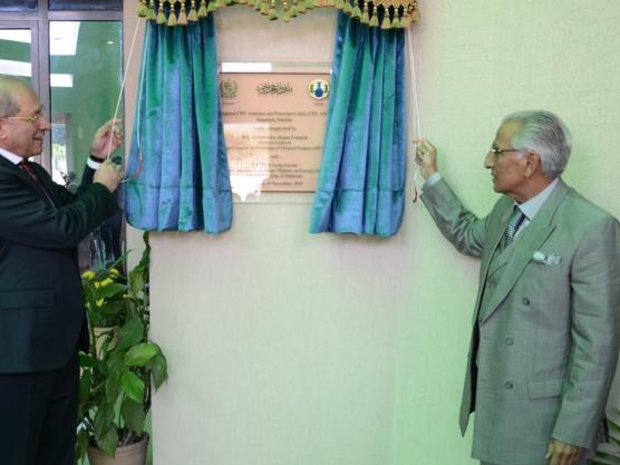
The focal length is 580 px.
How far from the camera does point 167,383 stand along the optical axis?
2.09 m

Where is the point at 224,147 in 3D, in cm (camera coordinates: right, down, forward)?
(-28, -28, 193)

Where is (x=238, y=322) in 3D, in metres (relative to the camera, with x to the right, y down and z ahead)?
(-0.26, 0.32, 2.06)

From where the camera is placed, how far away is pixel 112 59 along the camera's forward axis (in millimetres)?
4466

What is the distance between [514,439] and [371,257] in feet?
2.46

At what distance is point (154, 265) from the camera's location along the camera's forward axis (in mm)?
2035

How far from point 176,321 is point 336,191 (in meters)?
0.73

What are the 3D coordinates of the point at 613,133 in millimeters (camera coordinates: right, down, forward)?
(911, -298, 1776)

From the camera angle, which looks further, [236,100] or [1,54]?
[1,54]

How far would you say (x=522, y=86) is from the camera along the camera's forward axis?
72.8 inches

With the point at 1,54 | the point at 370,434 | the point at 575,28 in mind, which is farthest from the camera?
the point at 1,54

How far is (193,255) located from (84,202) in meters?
0.45

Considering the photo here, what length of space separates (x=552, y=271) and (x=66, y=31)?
4.14m

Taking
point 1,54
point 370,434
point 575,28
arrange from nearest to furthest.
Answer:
point 575,28 < point 370,434 < point 1,54

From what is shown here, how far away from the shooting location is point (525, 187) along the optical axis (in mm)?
1546

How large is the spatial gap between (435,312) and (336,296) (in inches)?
13.6

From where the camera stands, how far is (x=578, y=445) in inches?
56.2

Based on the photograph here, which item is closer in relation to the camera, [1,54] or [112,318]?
[112,318]

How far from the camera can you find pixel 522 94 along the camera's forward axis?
1851mm

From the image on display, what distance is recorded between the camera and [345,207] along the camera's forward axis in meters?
1.90

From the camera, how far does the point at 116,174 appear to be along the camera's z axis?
1.81m

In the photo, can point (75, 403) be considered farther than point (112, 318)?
No

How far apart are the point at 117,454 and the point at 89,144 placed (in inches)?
115
